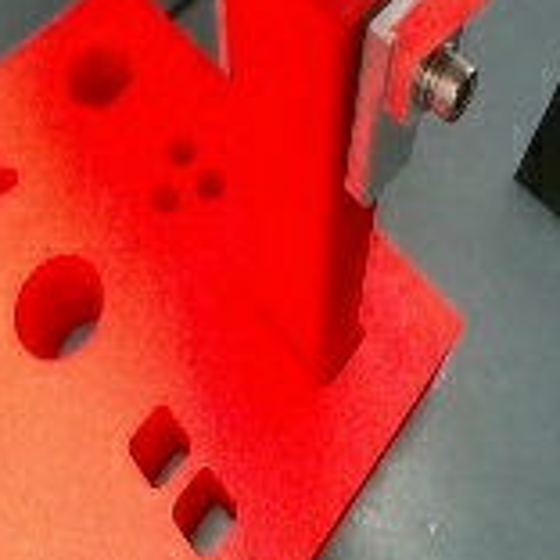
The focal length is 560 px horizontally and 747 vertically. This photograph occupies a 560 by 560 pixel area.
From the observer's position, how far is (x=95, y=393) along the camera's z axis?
21.8 cm

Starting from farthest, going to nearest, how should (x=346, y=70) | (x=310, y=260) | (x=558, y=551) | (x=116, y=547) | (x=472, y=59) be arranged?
(x=472, y=59), (x=558, y=551), (x=116, y=547), (x=310, y=260), (x=346, y=70)

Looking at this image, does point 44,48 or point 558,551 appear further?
point 44,48

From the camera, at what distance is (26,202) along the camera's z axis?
0.246 meters

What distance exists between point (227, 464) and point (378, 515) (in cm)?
8.1

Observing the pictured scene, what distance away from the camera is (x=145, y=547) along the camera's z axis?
199 millimetres

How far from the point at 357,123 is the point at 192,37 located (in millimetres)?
248

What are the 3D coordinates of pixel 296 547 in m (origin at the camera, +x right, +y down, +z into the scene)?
(0.006, 0.069, 0.201)

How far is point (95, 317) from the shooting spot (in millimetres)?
271

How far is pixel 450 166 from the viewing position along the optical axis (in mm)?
320

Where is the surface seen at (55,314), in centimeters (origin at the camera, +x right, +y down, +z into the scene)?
(-10.2, 1.1, 25.6)

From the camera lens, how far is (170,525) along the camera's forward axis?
0.202 m

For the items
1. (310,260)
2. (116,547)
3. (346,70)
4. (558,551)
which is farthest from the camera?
(558,551)

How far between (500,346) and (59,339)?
214mm

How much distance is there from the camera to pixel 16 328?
8.94 inches

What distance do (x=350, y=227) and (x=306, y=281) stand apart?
2.4cm

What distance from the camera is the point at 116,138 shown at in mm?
260

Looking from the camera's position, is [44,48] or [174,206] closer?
[174,206]

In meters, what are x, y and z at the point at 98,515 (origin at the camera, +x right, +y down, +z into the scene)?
(-0.064, 0.062, 0.203)

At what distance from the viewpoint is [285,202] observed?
17.0cm

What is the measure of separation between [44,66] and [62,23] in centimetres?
2.3

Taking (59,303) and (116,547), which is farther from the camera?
(59,303)

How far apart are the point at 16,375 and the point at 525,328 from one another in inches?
9.30
